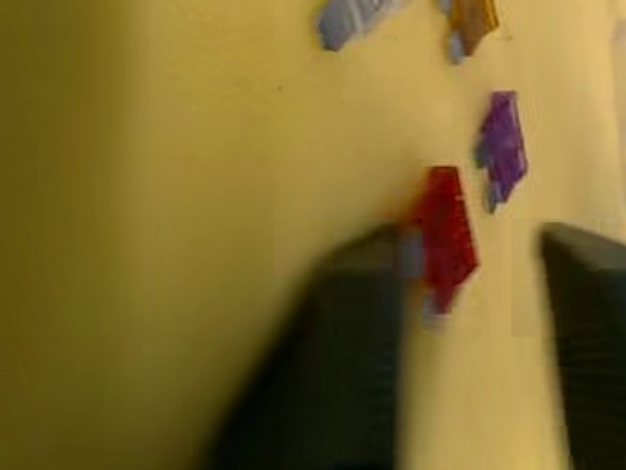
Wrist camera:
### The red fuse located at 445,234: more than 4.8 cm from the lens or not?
yes

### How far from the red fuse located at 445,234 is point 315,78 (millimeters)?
29

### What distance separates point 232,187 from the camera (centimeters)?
7

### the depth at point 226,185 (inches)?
3

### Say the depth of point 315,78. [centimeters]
8

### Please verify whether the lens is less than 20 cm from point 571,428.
yes

